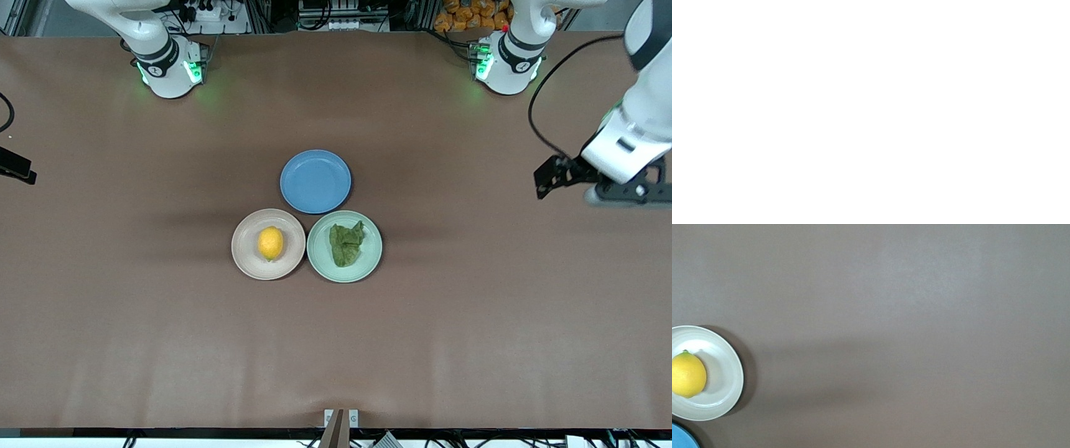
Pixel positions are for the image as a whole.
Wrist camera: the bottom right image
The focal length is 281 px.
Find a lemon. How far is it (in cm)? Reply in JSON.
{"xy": [686, 374], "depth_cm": 51.8}
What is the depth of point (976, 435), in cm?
62.5
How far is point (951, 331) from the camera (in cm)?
57.4
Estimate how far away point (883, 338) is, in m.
0.575
